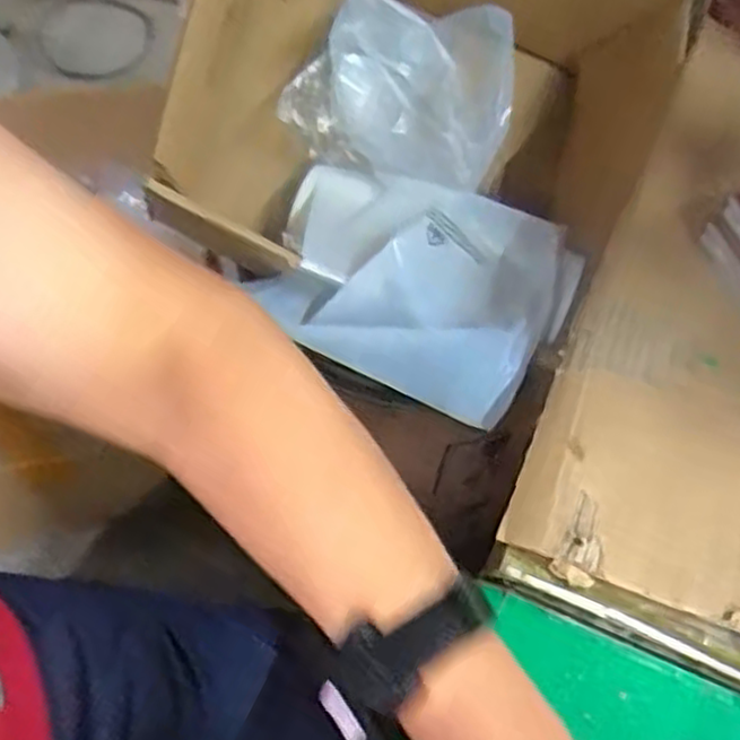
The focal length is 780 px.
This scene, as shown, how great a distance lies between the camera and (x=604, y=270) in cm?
52.9

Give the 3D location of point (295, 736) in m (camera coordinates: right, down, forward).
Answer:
(-0.046, 0.226, 0.483)

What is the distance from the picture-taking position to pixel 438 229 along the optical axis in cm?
63.9

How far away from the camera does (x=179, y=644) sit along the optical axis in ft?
1.62

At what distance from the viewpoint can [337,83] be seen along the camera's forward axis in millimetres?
699

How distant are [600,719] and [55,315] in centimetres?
30.6

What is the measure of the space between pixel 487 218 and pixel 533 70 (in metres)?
0.24

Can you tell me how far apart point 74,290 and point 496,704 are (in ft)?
0.70

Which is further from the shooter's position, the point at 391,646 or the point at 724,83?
the point at 724,83

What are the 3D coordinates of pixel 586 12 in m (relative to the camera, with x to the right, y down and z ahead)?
(0.198, -0.326, 0.716)

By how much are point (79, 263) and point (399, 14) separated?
50.2cm

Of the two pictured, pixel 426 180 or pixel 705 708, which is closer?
pixel 705 708

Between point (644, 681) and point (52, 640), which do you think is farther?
point (52, 640)

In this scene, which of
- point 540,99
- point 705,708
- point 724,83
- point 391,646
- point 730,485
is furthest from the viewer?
point 540,99

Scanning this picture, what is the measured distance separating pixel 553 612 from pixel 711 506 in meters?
0.11

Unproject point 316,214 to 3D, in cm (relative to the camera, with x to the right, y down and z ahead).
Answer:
(-4.6, -13.5, 67.8)

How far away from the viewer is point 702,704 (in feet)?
1.25

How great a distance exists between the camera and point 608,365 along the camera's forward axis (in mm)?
485

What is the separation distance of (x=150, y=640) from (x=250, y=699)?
72mm

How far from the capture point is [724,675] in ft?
1.28

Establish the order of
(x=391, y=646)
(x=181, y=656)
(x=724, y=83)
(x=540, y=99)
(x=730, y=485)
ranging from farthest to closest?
(x=540, y=99) > (x=724, y=83) > (x=181, y=656) > (x=730, y=485) > (x=391, y=646)

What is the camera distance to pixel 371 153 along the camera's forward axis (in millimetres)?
714

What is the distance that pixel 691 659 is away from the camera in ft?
1.28
